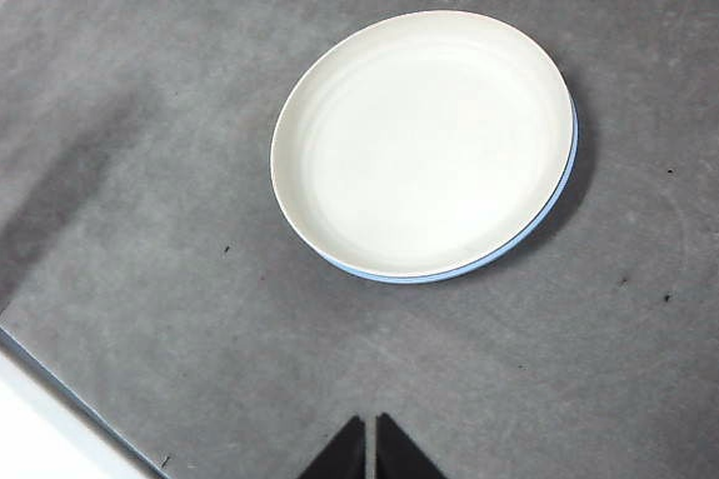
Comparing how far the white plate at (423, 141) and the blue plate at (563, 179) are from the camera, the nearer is the blue plate.
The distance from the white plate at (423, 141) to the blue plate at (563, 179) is 4.3 inches.
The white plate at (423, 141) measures 7.9 inches across.
